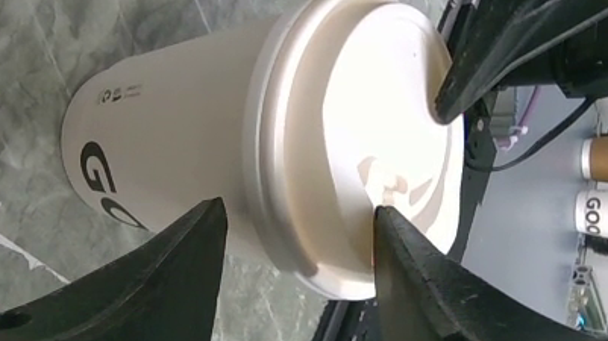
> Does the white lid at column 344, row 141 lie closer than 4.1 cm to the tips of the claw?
yep
